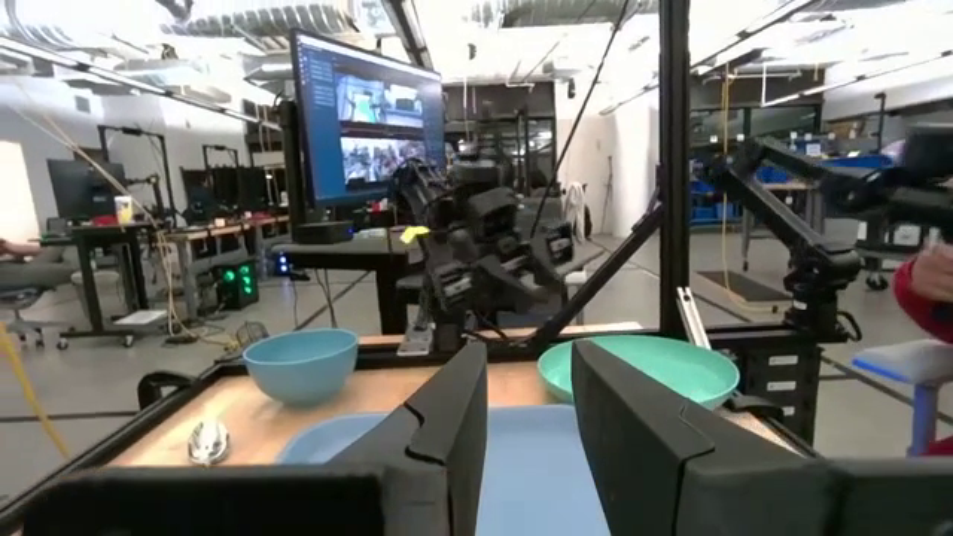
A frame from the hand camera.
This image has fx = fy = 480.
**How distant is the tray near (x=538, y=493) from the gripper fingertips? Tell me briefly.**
The straight-line distance between the gripper tips and the tray near (x=538, y=493) is 37.2 cm.

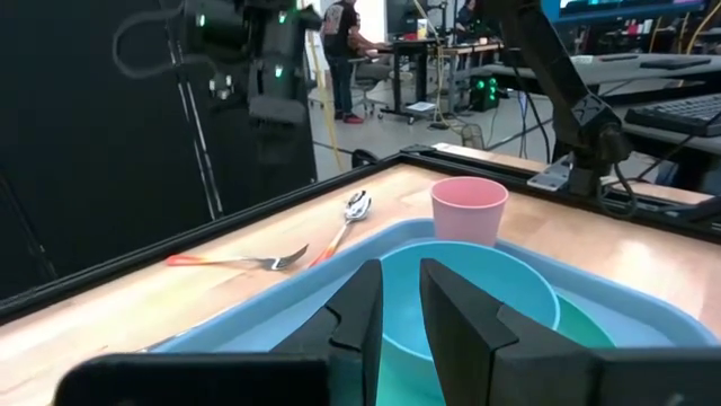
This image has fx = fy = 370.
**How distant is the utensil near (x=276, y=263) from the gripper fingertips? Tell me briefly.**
The straight-line distance between the gripper tips and the utensil near (x=276, y=263) is 40.2 cm.

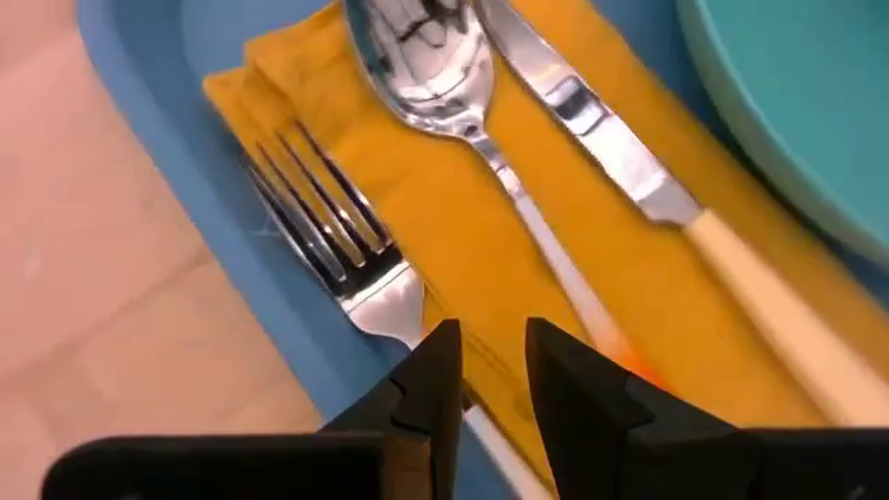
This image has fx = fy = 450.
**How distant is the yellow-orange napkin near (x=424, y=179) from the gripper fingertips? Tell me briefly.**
The straight-line distance between the gripper tips and the yellow-orange napkin near (x=424, y=179) is 5.4 cm.

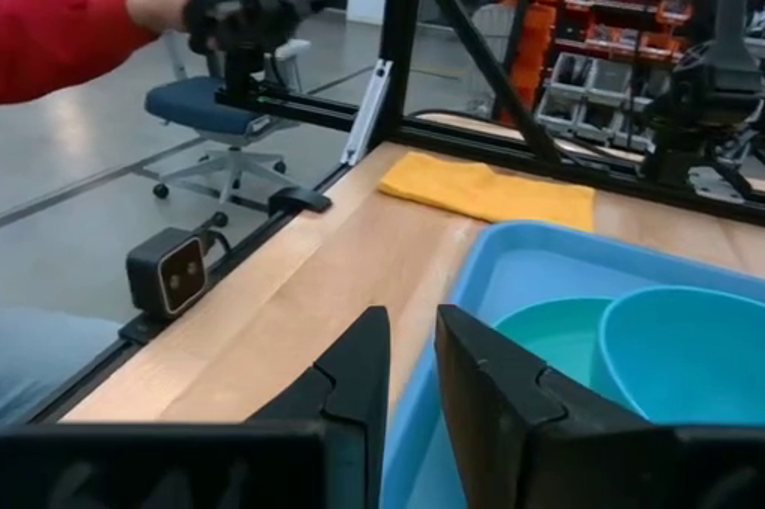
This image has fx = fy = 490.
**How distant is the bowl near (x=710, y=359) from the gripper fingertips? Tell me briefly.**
The straight-line distance between the gripper tips and the bowl near (x=710, y=359) is 22.8 cm.

